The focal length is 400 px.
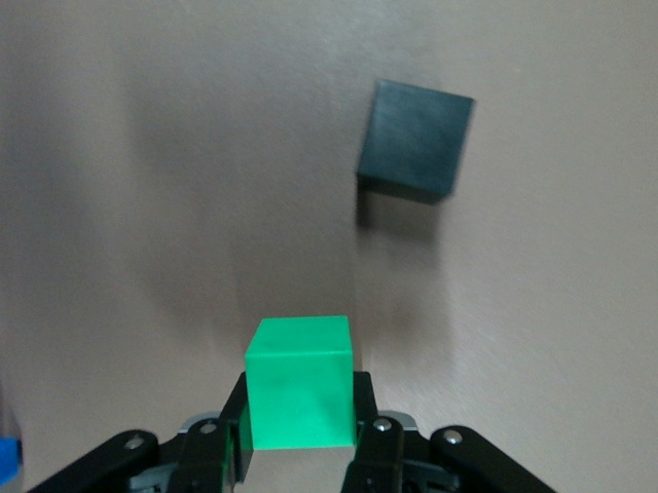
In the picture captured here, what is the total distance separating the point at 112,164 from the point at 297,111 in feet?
0.288

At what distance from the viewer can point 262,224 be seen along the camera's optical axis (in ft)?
0.571

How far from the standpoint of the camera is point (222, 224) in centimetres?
17.6

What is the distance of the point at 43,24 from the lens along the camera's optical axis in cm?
18.2

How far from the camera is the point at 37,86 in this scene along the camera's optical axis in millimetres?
182

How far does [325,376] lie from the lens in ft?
0.413

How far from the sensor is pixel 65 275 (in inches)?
7.16

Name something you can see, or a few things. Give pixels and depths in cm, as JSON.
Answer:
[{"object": "green cube", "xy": [300, 382], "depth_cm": 12.6}, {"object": "black cube", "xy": [416, 138], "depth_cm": 13.4}]

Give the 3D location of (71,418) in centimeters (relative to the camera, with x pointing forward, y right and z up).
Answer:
(18.2, -12.0, -7.9)

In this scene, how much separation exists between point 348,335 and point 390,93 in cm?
8.5

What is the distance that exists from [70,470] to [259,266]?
0.096 m

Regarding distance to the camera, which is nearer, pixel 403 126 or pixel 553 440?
pixel 403 126

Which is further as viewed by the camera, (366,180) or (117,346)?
(117,346)

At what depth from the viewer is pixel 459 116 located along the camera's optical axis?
5.21 inches

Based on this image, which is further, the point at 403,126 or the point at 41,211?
the point at 41,211

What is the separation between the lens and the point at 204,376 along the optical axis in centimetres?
17.7

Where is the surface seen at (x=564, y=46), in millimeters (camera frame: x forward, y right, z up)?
(163, 97, 84)

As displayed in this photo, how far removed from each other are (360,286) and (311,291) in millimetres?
21
